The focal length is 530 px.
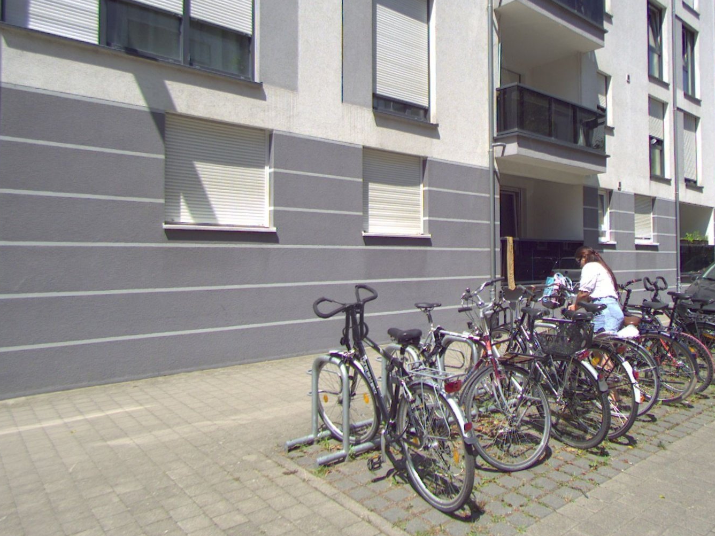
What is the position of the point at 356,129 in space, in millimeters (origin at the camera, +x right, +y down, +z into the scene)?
(-2, -2059, 8100)

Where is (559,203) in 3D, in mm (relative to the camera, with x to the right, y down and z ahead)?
(4988, -1510, 12667)

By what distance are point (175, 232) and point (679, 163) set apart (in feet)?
49.2

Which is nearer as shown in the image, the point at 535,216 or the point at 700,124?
the point at 535,216

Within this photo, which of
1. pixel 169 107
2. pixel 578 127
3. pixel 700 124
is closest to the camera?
pixel 169 107

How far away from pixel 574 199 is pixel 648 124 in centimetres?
407

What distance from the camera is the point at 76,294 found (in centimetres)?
588

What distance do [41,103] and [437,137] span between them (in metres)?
5.81

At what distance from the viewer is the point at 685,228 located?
59.6 feet

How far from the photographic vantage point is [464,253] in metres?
9.55

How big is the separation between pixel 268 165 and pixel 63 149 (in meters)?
2.45

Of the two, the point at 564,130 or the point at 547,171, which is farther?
the point at 564,130

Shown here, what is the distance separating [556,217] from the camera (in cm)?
1277

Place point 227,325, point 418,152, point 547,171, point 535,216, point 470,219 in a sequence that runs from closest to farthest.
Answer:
point 227,325, point 418,152, point 470,219, point 547,171, point 535,216

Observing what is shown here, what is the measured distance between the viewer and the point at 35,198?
5.66 metres

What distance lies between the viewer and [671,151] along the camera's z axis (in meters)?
15.1

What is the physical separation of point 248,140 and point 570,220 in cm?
841

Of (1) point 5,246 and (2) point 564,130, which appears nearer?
(1) point 5,246

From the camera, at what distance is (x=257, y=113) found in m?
7.10

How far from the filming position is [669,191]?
14968 mm

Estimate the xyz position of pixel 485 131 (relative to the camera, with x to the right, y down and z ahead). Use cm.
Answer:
(246, -251, 990)

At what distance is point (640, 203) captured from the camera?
14.1 metres

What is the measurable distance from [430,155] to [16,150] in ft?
19.3
